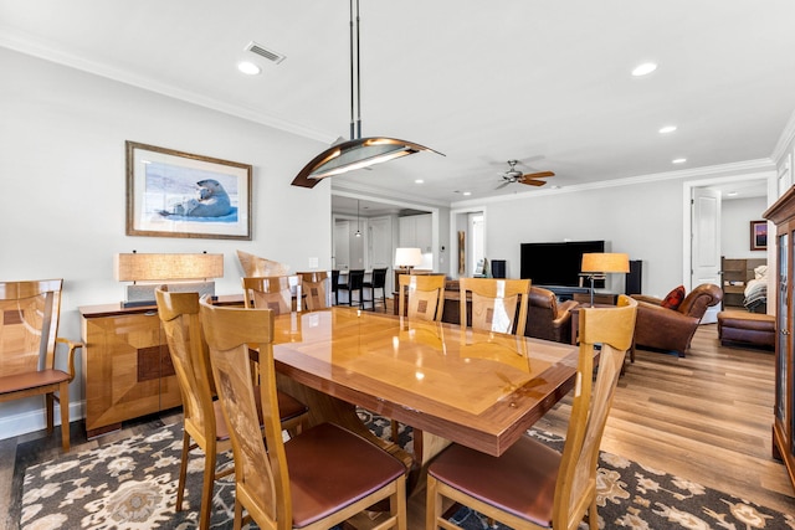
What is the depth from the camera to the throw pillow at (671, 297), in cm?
432.0
